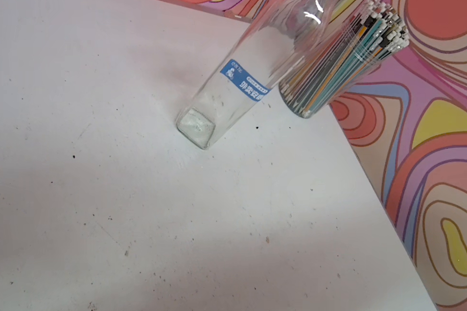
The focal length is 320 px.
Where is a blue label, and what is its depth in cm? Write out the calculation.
Pixel: (246, 84)
Opposite edges: (225, 64), (262, 97)
Size in the image = sqrt((262 - 225)^2 + (97 - 64)^2) = 50 px
Real size ≈ 4.9 cm
Distance from the camera = focal length * real size / size in the image = 320 * 4.9 / 50 = 31.4 cm
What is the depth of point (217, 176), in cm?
40.7
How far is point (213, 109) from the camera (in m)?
0.36
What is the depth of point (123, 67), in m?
0.41
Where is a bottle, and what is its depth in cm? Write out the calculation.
Pixel: (285, 32)
Opposite edges: (267, 4), (318, 46)
Size in the image = sqrt((318 - 267)^2 + (46 - 4)^2) = 66 px
Real size ≈ 5.8 cm
Distance from the camera = focal length * real size / size in the image = 320 * 5.8 / 66 = 28.1 cm
